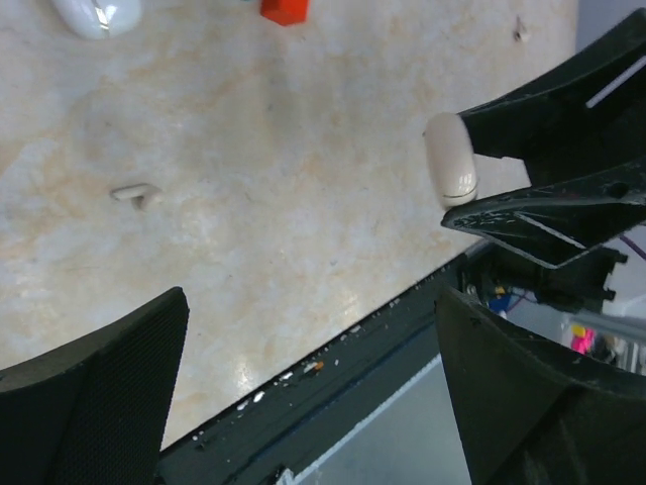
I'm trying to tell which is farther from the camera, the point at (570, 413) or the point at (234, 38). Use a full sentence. Between the point at (570, 413) and the point at (234, 38), the one lying at greater depth is the point at (234, 38).
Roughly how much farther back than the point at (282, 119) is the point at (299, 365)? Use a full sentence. Measured from the camera, the point at (299, 365) sits behind the point at (282, 119) by 0.069 metres.
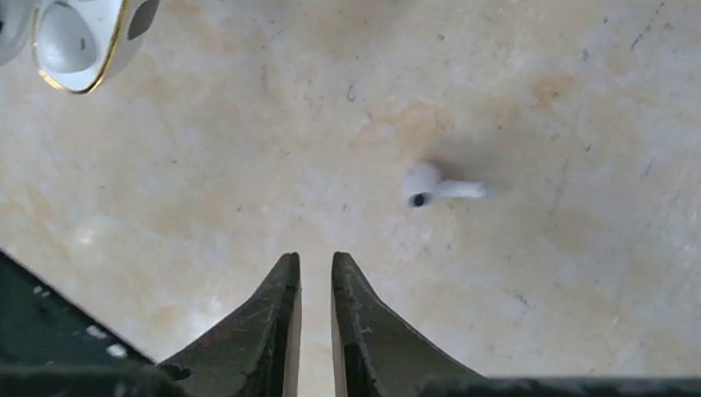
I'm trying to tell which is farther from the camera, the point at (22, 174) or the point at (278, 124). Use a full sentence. Between the point at (22, 174) and the point at (278, 124), the one lying at greater depth is the point at (22, 174).
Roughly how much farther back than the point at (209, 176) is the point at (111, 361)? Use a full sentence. Measured from the camera, the point at (111, 361) sits behind the point at (209, 176) by 0.055 metres.
